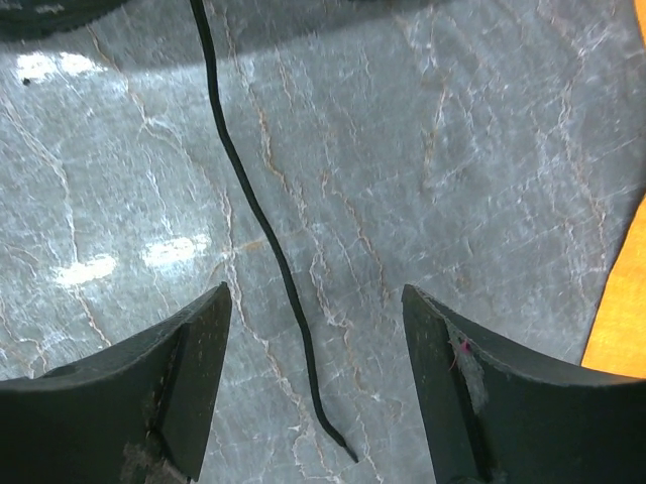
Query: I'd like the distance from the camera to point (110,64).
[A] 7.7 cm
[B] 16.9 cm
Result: [B] 16.9 cm
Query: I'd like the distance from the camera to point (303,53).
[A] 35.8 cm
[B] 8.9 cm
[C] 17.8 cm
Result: [C] 17.8 cm
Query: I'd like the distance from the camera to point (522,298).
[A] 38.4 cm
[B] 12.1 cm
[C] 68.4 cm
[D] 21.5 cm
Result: [D] 21.5 cm
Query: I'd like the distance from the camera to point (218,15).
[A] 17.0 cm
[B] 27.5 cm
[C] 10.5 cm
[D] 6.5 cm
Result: [A] 17.0 cm
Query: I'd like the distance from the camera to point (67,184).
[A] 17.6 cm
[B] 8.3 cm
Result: [A] 17.6 cm
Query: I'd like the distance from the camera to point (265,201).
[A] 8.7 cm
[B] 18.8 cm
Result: [B] 18.8 cm
